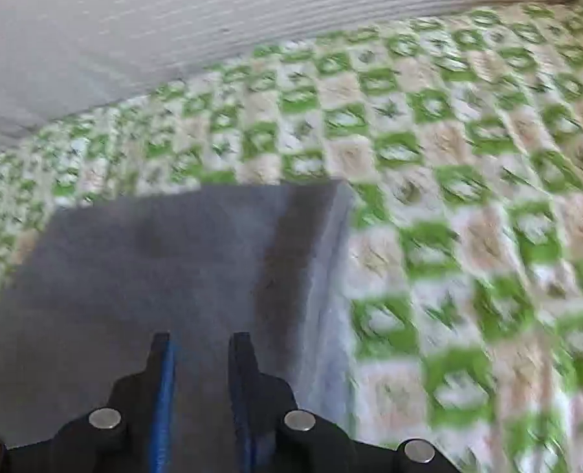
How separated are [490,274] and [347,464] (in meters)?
0.188

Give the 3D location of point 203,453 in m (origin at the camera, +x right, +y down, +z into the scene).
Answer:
(-0.042, 0.116, 0.186)

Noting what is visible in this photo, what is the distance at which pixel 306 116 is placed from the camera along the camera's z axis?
0.347m

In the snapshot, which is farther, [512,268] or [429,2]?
[429,2]

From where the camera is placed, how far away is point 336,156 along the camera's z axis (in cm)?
31.0

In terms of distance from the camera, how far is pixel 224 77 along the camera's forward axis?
440mm

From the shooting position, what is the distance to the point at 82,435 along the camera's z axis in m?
0.065

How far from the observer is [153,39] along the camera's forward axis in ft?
1.609

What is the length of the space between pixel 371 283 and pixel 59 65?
56.3 cm

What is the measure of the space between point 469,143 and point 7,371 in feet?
1.318

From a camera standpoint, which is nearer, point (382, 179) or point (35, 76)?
point (382, 179)

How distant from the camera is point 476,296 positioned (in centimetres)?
21.5

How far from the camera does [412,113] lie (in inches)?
12.32

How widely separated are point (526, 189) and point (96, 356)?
1.024 ft

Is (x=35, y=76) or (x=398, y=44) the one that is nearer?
(x=398, y=44)

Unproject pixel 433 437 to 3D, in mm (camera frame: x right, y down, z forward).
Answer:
(77, 98, 173)

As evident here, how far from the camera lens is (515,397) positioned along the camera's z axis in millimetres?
171

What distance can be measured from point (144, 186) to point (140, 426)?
334 millimetres

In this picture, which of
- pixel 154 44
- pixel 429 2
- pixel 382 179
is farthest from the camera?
pixel 154 44

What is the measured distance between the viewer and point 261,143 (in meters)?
0.345

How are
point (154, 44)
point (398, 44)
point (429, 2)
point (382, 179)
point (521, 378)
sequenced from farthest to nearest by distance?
point (154, 44) > point (429, 2) > point (398, 44) > point (382, 179) > point (521, 378)

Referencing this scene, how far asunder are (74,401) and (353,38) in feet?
1.418

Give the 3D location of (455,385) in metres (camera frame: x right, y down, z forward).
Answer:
(0.090, 0.076, 0.188)
